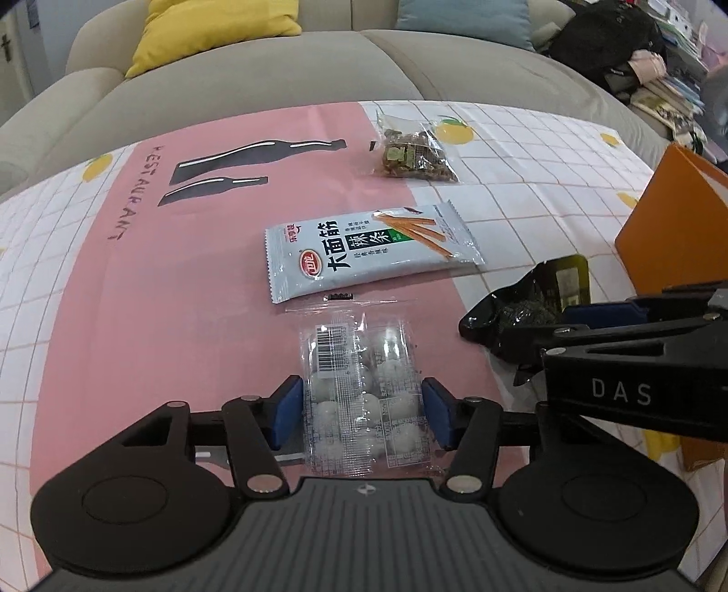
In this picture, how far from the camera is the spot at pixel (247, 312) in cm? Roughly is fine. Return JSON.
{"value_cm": 19}

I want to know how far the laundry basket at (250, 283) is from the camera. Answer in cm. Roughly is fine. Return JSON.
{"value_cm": null}

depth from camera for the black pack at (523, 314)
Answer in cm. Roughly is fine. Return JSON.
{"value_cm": 17}

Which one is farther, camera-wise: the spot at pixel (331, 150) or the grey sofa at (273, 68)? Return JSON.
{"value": "grey sofa at (273, 68)"}

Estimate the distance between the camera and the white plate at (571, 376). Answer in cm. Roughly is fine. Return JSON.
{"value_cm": null}

